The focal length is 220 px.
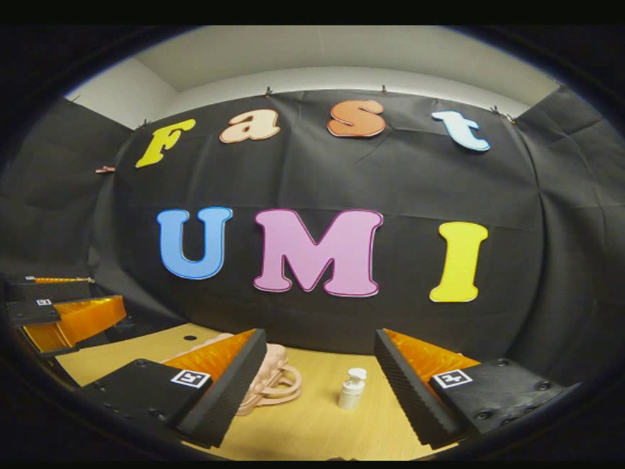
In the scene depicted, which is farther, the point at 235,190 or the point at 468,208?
the point at 235,190

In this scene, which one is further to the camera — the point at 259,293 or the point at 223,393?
the point at 259,293

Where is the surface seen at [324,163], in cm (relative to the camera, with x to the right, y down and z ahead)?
(3.3, -23.6, 59.3)

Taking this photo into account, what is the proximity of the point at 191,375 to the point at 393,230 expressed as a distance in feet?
1.850

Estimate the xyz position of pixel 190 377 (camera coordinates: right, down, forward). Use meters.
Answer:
(-0.053, 0.065, 0.057)

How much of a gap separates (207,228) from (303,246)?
13.55 inches

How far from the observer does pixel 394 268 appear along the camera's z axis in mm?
544

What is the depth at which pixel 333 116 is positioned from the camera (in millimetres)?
611

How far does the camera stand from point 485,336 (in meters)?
0.471

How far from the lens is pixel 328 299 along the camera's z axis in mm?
578

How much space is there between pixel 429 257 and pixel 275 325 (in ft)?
1.698

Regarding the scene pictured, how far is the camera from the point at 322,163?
0.594m

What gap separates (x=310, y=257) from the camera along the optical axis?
0.582 m

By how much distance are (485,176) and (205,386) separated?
0.816 meters

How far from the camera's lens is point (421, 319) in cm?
52.7

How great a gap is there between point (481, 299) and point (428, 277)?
0.779 feet

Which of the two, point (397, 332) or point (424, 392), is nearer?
point (424, 392)

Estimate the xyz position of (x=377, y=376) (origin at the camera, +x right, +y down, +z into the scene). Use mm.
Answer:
(197, 477, 484)

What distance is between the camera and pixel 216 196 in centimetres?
66.7

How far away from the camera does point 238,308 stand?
0.635 meters

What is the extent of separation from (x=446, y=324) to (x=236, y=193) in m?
0.817
